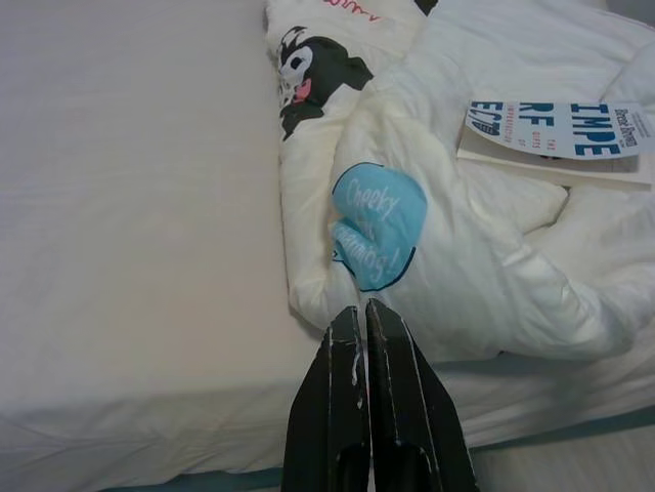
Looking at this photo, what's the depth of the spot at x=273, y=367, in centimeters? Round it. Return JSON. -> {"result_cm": 33}
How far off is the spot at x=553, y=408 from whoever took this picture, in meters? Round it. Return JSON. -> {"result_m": 0.39}
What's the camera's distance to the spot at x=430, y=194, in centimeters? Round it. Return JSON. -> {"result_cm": 26}
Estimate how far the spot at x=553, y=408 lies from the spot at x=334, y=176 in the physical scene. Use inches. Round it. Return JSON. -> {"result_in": 12}
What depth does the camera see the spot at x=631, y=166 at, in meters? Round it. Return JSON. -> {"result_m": 0.43}
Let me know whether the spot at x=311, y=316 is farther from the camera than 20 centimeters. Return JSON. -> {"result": true}
